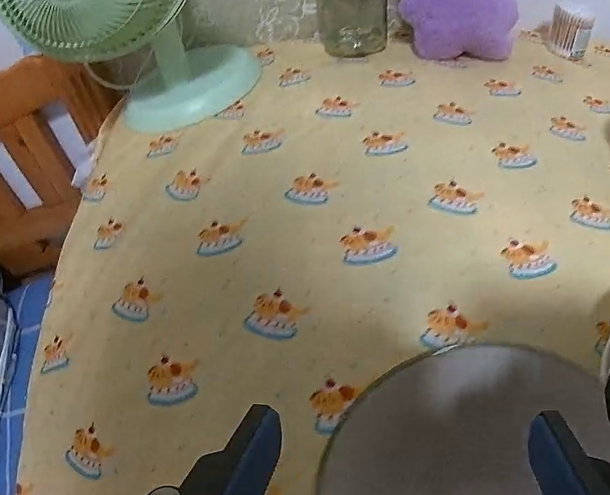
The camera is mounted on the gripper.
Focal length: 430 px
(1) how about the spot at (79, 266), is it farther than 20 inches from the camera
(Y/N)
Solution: N
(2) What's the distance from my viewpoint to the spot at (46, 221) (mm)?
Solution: About 754 millimetres
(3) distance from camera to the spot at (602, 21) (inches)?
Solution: About 19.2 inches
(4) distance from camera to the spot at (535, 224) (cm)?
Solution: About 29.5 centimetres
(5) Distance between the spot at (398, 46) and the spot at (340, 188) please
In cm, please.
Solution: About 27.1 centimetres
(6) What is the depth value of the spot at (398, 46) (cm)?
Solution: About 49.9 centimetres
